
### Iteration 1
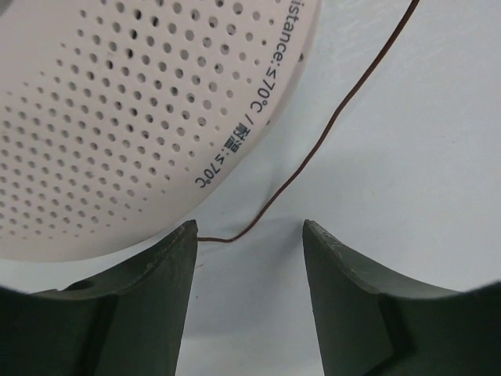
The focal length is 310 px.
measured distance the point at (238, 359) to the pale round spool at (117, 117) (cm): 16.4
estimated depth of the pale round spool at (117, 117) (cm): 8.2

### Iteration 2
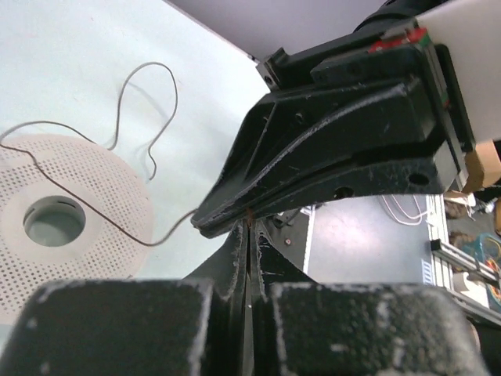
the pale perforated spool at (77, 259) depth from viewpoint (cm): 31.0
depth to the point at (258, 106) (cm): 18.0

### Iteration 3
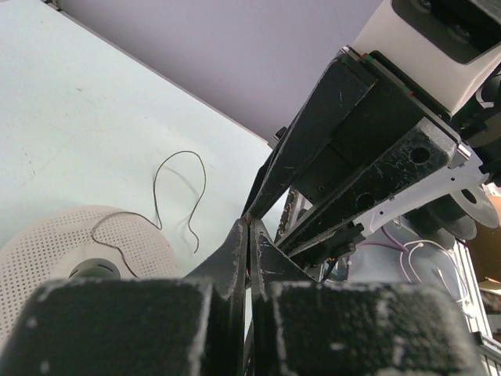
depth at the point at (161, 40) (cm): 73.5
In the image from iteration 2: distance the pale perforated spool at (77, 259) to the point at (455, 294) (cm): 80.3
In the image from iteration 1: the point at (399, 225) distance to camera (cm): 14.5
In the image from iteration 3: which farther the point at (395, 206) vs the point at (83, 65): point at (83, 65)
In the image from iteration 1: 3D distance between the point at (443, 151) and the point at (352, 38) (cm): 6.2
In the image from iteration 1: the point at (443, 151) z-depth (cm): 13.2
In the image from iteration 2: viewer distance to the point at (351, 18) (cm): 62.9
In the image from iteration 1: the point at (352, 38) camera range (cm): 12.5
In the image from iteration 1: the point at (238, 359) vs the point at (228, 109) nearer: point at (228, 109)
